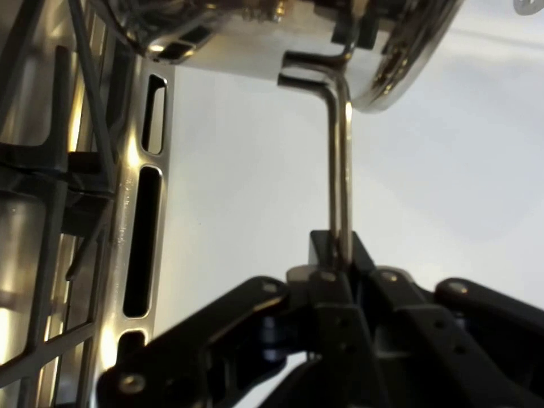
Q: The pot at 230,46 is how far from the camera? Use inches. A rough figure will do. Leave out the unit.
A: 5
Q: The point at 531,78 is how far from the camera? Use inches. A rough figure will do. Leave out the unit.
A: 20
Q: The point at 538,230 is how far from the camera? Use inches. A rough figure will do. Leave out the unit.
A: 18
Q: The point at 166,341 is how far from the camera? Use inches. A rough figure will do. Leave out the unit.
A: 4
